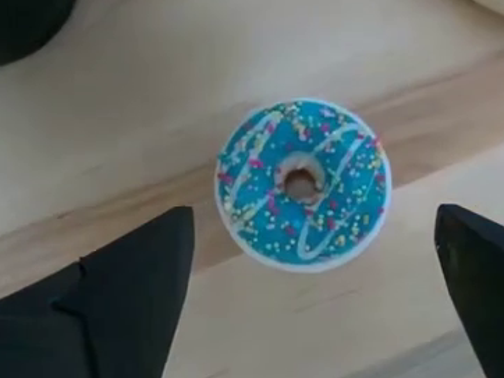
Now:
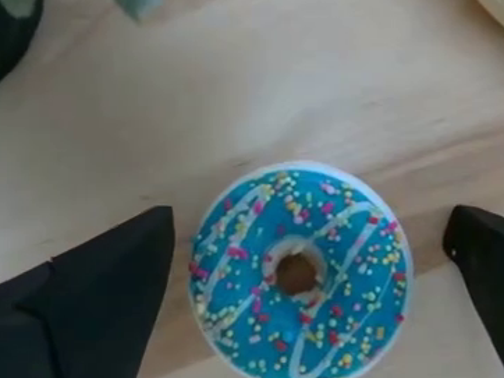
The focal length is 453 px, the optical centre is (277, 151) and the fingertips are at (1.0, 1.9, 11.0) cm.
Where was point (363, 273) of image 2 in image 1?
[353, 175]
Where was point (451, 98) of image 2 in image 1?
[421, 49]
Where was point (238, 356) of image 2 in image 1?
[258, 240]
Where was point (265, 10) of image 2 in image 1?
out of view
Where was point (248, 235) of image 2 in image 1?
[264, 149]
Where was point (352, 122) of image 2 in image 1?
[342, 68]
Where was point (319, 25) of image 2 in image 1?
out of view
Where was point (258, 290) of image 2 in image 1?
[271, 193]
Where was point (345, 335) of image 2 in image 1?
[340, 221]
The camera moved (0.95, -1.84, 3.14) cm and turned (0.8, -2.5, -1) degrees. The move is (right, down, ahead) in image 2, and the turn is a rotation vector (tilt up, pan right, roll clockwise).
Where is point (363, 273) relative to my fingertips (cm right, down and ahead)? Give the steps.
Same point in image 1: (353, 175)
Lens distortion: small
Without the rotation = (353, 175) rotated by (-0.8, 2.5, 1) degrees = (373, 183)
Disparity in y = 183 - 273 = -90 px
Pixels from centre = 183 - 151 = 32 px
Depth = (focal length * move down - pixels from centre * move ahead) / disparity = (453 * (-1.84) - 32 * 3.14) / (-90) = (-833.52 - 100.48) / (-90) = -934 / (-90) = 10.4 cm
Right of the camera = (x - centre x) * depth / focal length = (363 - 277) * 10.4 / 453 = 2.0 cm
Down from the camera = (y - centre y) * depth / focal length = (273 - 151) * 10.4 / 453 = 2.8 cm
From the fingertips = (right, down, depth) - fingertips = (2.0, 2.8, 10.4) - (1.0, 1.9, 11.0) = (1.0, 0.9, -0.6) cm
If I closed now, would that point be between the fingertips? yes
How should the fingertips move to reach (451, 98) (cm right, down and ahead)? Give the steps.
Same point in image 1: (421, 49)
Lens distortion: small
Without the rotation = (421, 49) rotated by (-0.8, 2.5, 1) degrees = (444, 57)
Disparity in y = 57 - 98 = -41 px
Pixels from centre = 57 - 151 = -94 px
Depth = (focal length * move down - pixels from centre * move ahead) / disparity = (453 * (-1.84) - (-94) * 3.14) / (-41) = (-833.52 - (-295.16)) / (-41) = -538.36 / (-41) = 13.1 cm
Right of the camera = (x - centre x) * depth / focal length = (451 - 277) * 13.1 / 453 = 5.0 cm
Down from the camera = (y - centre y) * depth / focal length = (98 - 151) * 13.1 / 453 = -1.5 cm
From the fingertips = (right, down, depth) - fingertips = (5.0, -1.5, 13.1) - (1.0, 1.9, 11.0) = (4.0, -3.4, 2.1) cm
If I closed now, would that point be between the fingertips? no
